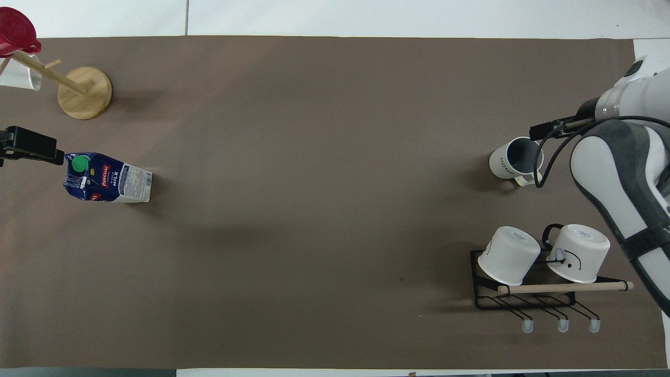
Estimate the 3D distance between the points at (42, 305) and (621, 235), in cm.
109.6
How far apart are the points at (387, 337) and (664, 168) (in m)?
0.604
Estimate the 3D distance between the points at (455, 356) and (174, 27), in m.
1.043
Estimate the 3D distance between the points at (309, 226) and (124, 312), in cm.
46.1
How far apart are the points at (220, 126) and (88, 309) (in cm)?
51.5
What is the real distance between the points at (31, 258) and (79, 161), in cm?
36.3
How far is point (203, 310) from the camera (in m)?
0.820
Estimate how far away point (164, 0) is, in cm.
91.6
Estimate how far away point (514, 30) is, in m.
0.907
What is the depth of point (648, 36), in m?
0.896
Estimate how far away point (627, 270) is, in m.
0.839
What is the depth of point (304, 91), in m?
0.882
